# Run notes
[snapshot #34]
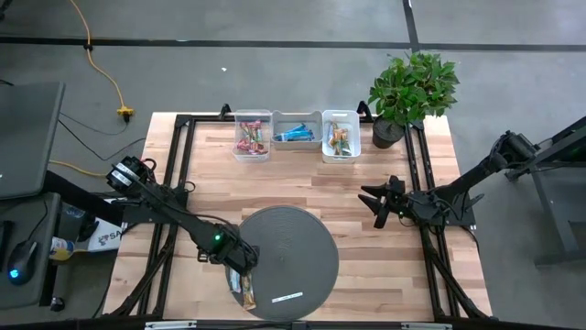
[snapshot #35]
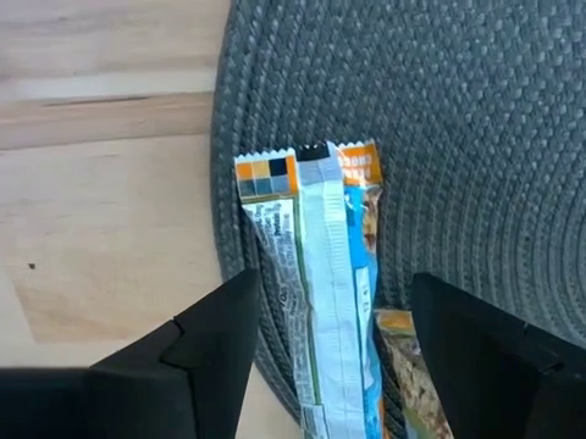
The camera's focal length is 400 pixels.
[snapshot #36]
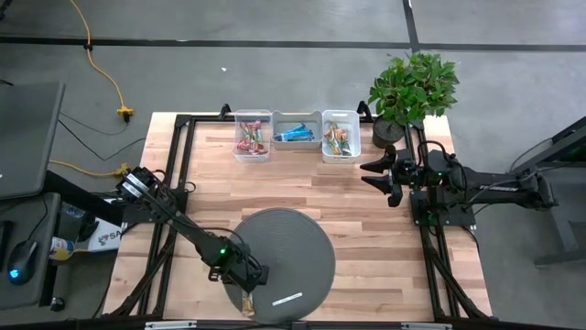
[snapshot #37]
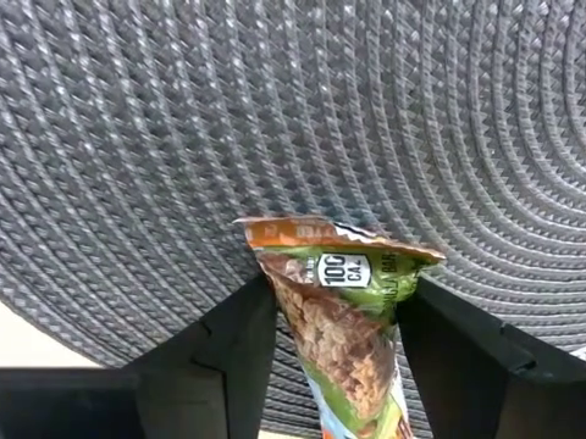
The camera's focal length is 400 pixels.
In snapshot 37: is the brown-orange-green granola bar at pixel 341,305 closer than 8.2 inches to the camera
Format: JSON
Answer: {"answer": true}
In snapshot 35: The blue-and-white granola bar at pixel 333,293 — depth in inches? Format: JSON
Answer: {"answer_in": 4.7}
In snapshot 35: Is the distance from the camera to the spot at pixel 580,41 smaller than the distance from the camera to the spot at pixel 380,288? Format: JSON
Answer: {"answer": true}
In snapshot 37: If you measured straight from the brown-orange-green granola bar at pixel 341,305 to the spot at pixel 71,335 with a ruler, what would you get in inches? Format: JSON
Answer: {"answer_in": 2.9}
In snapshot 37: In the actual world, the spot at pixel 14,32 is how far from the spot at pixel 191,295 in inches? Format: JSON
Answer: {"answer_in": 2.7}
